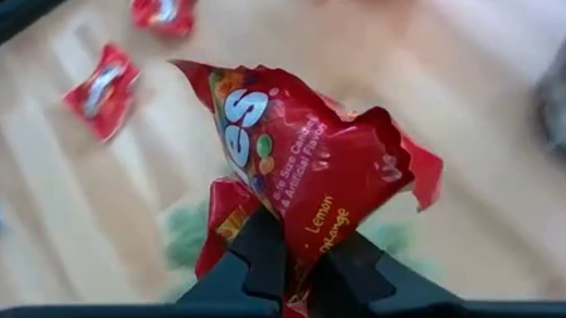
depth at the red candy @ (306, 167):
8.6 centimeters.
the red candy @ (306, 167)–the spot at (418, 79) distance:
30.2 centimeters.
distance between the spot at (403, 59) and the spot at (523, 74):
9.7 centimeters.
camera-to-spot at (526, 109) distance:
33.6 centimeters.
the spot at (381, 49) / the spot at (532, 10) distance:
13.4 centimeters.
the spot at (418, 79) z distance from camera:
35.8 centimeters.
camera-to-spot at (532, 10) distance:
36.4 centimeters.
